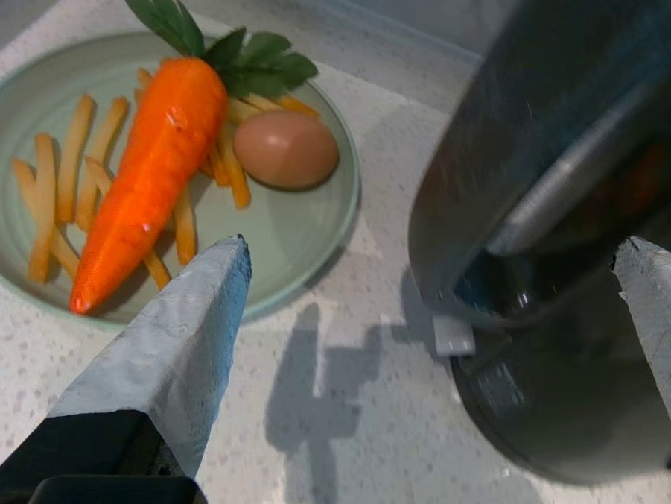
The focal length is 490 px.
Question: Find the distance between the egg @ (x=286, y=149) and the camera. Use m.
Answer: 0.27 m

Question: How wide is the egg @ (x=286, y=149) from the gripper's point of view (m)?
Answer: 0.06 m

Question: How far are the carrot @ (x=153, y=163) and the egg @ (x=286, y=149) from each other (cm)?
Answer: 7 cm

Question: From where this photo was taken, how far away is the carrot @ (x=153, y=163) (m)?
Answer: 0.24 m

